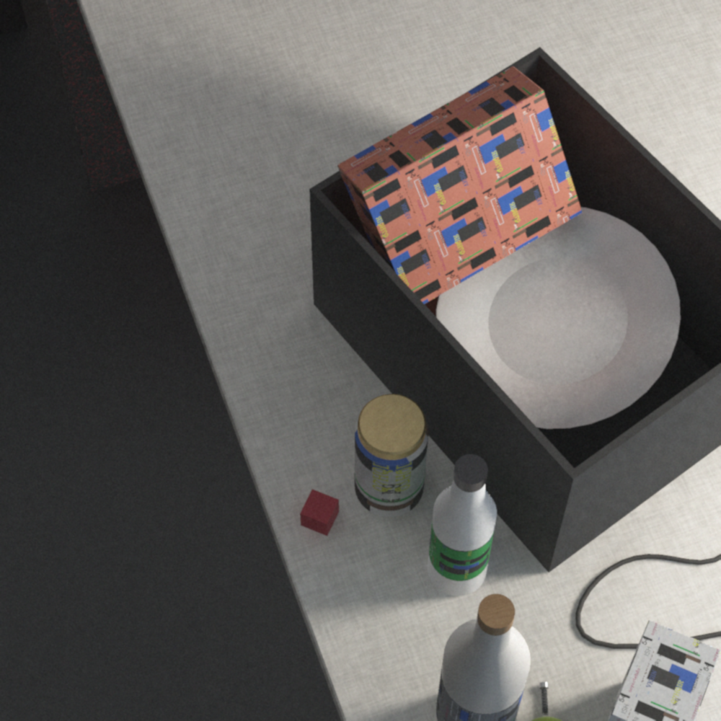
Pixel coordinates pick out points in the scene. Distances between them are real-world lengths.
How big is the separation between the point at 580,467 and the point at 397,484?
216mm

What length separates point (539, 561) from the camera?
1.72m

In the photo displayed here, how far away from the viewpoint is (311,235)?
175.3 centimetres

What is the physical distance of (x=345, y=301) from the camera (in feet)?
5.83

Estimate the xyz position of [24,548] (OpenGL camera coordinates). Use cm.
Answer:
(-52.2, -29.1, -263.0)

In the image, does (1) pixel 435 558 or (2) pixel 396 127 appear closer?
(1) pixel 435 558

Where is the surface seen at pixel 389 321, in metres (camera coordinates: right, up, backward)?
(0.029, 0.039, -1.701)

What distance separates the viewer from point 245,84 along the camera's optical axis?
79.70 inches

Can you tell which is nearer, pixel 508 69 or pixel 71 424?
pixel 508 69

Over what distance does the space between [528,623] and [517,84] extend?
21.00 inches

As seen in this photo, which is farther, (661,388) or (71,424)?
(71,424)

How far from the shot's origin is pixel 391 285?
1.64 metres

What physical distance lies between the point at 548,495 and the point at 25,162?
5.442 feet

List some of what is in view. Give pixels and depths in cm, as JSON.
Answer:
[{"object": "cube", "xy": [319, 512], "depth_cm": 171.8}]

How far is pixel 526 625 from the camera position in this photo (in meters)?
1.69

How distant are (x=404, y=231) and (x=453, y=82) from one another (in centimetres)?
42.8

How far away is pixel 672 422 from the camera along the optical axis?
5.247 ft

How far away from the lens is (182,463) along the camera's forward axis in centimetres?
270.3
